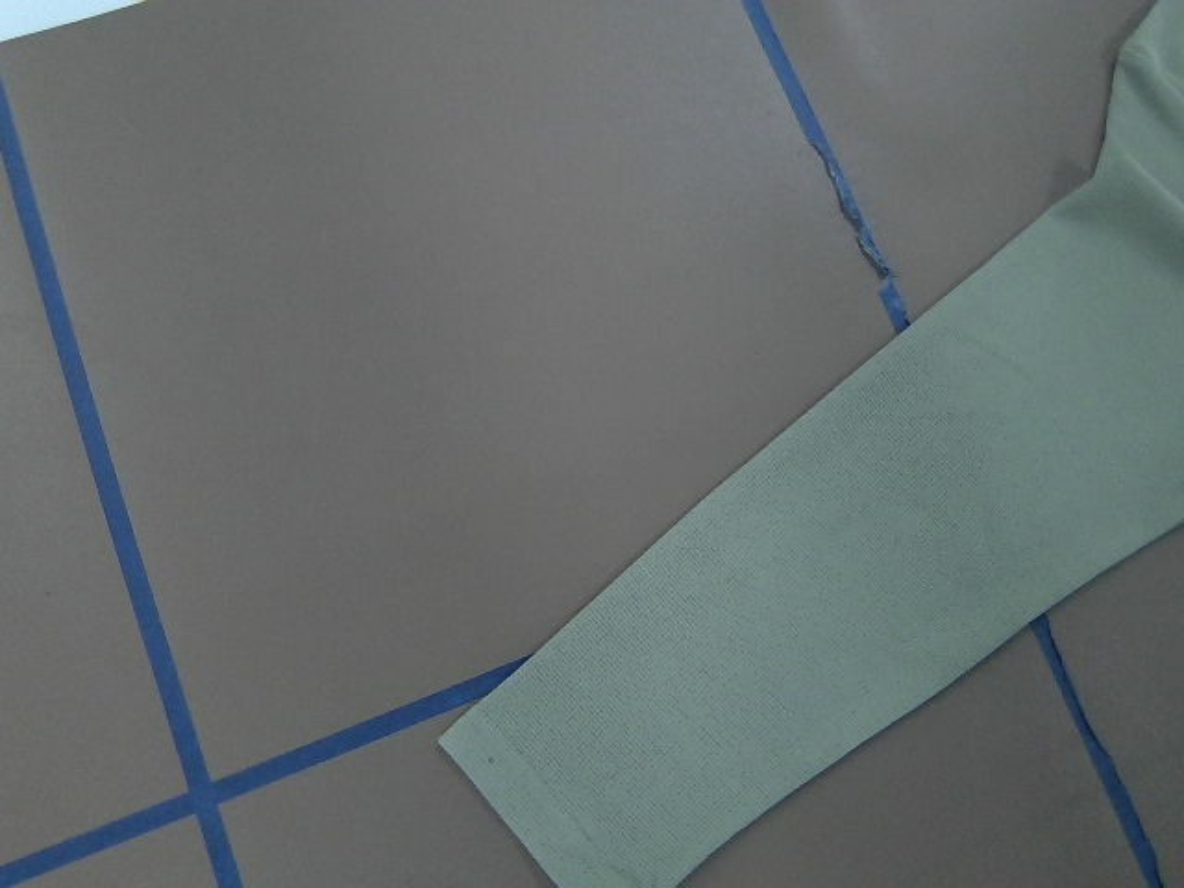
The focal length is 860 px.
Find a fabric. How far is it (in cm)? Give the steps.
Position in the image: (996, 457)
Opposite edges: (827, 399), (1042, 609)
Apparent span = √((1042 − 827)² + (609 − 399)²) = 301 px
True span ≈ 15.0 cm
Distance from the camera = focal length × true span ÷ apparent span = 860 × 15.0 ÷ 301 = 42.9 cm
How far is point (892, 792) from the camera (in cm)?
41.1
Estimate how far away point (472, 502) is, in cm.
42.3
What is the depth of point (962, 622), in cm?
42.8
